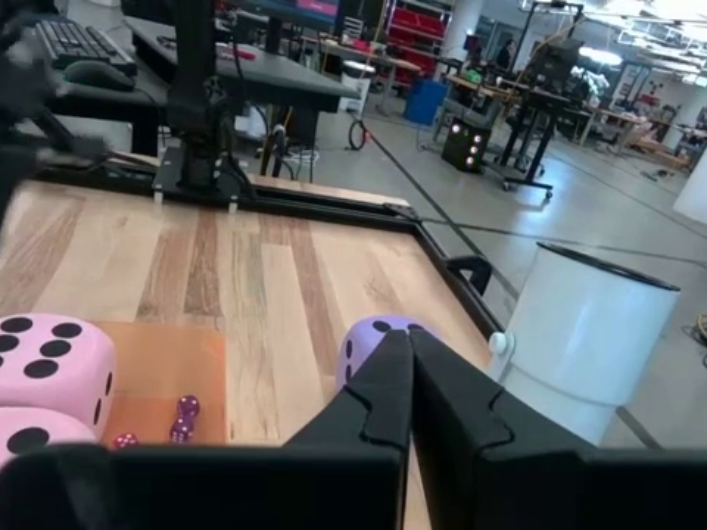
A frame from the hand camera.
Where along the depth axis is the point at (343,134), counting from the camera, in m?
~5.000 meters
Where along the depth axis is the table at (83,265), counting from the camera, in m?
~0.524 meters
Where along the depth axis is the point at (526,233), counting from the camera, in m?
~3.730 meters
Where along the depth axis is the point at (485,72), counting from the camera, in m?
~4.867 meters
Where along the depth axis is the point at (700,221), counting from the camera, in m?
~5.077 meters
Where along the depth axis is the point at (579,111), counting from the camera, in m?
~4.380 meters
